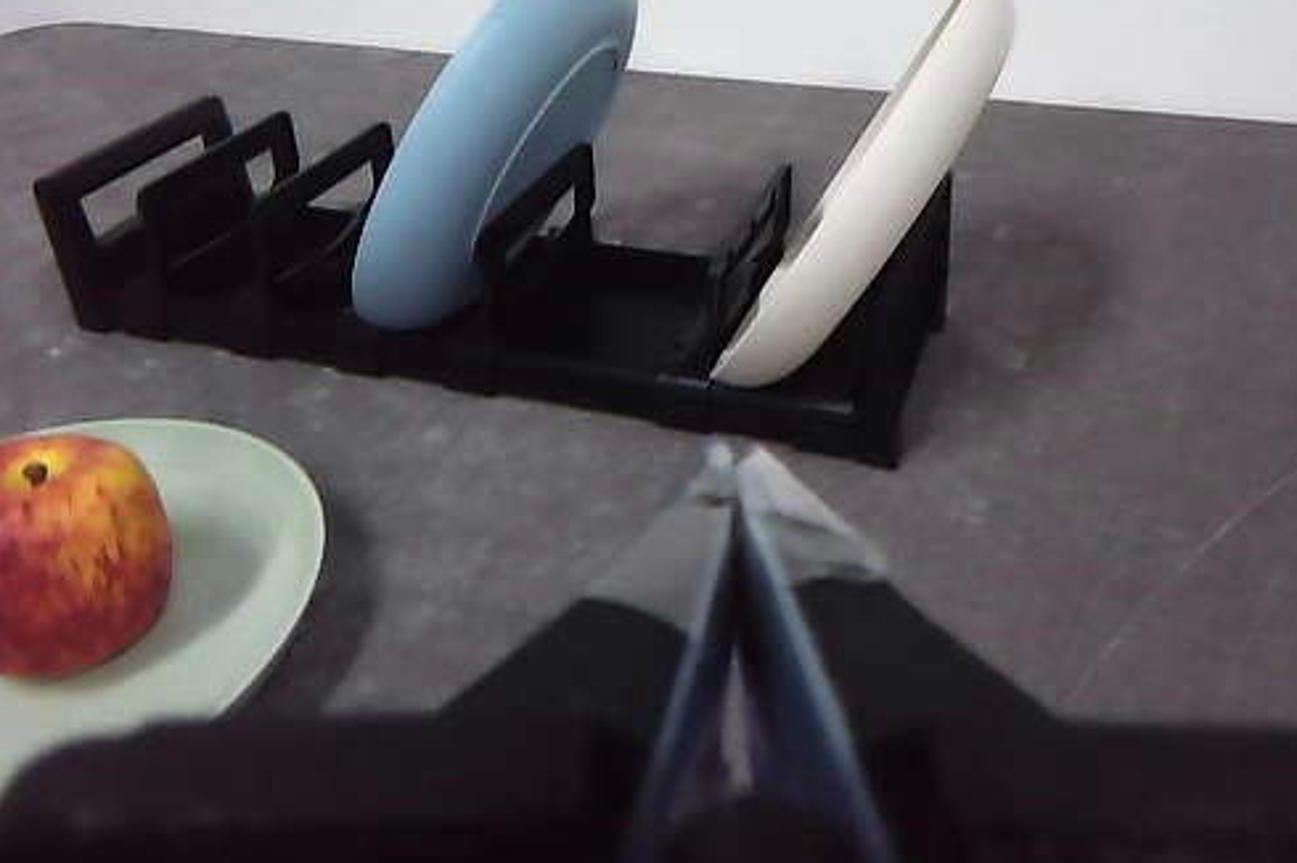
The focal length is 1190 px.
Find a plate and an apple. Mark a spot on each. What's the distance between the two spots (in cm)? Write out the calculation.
Plate: at (525, 91), depth ~ 44.8 cm
Apple: at (43, 528), depth ~ 35.4 cm
Gap in the image plane ~ 18.9 cm
Depth gap = 44.8 - 35.4 = 9.4 cm
Straight-line distance = sqrt(gap in the image plane**2 + depth gap**2) = sqrt(18.9**2 + 9.4**2) = 21.1 cm
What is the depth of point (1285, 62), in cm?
74.6
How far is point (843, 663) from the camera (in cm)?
8.7
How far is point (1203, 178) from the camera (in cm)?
68.2
